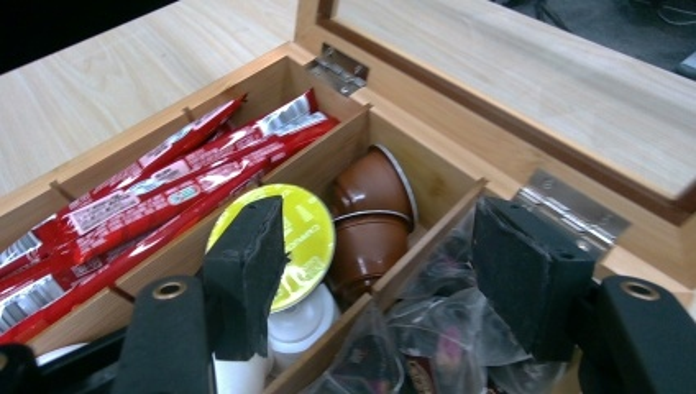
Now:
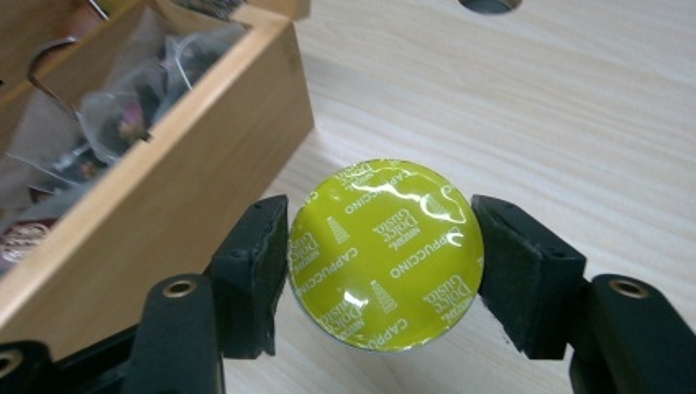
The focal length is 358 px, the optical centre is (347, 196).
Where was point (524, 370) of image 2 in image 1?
out of view
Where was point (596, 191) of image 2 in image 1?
out of view
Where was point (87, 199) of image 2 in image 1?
out of view
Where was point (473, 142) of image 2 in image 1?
out of view
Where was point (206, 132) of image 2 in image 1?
out of view
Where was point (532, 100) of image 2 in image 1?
out of view
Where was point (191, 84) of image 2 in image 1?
hidden
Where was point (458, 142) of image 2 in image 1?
out of view
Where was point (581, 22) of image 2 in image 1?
out of view
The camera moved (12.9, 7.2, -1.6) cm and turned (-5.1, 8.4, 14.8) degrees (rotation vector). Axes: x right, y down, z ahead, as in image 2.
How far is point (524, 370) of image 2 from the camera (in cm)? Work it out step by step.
Same point in image 1: out of view, so can't triangulate
Depth by eye ~ 15.2 cm
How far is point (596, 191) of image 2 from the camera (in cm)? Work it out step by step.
Same point in image 1: out of view, so can't triangulate
Depth by eye ~ 19.0 cm
